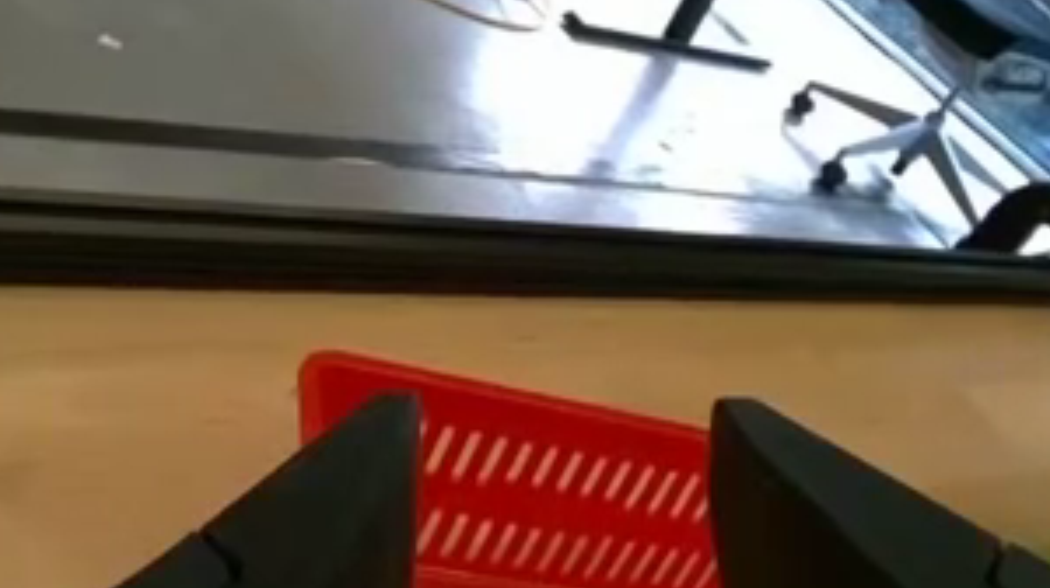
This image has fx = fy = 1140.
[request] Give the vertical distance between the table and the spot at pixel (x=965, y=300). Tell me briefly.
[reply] Its height is 0.000 m.
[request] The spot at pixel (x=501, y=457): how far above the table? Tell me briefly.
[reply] It's 0.047 m up.
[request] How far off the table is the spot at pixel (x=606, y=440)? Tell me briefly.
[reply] It's 0.058 m up.
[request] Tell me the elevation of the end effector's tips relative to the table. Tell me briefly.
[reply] I'd estimate 0.167 m.
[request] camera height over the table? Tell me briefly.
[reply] It's 0.241 m up.
